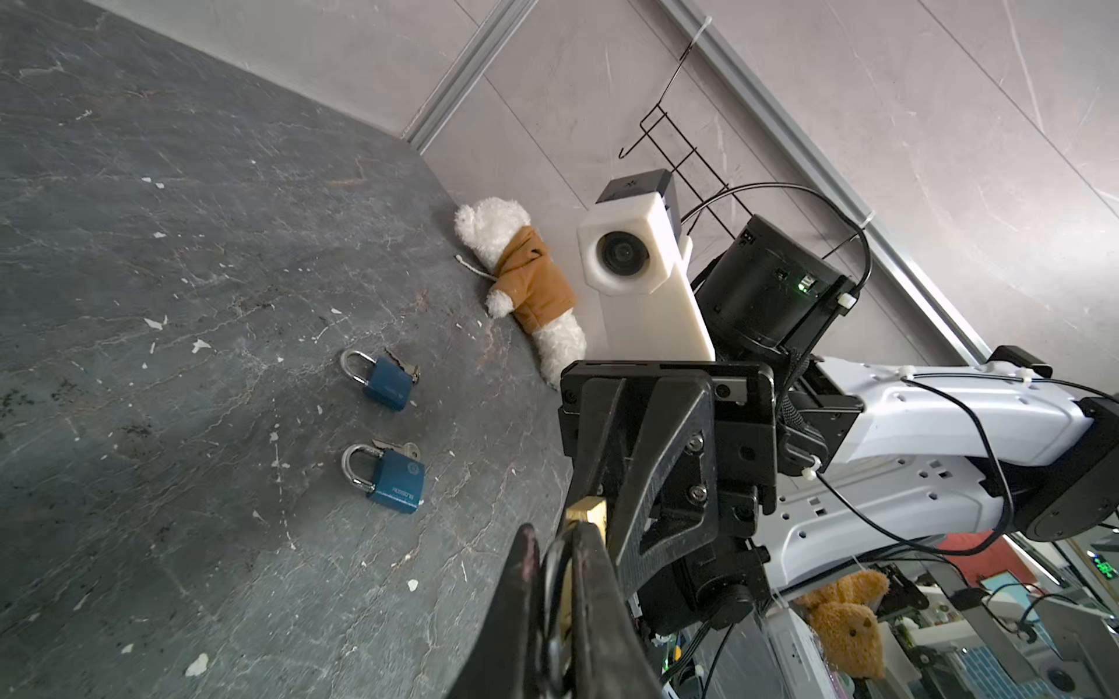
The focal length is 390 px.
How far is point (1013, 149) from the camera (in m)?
0.51
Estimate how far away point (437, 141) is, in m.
0.79
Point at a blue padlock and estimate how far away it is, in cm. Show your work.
Position in the image: (394, 489)
Edge pixels: (379, 503), (385, 442)
Apparent span = sqrt((385 - 379)^2 + (503 - 442)^2) = 61 px
Actual span ≈ 4.3 cm
Distance from the camera = focal length * actual span / apparent span = 390 * 4.3 / 61 = 27.5 cm
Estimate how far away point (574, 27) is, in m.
0.68
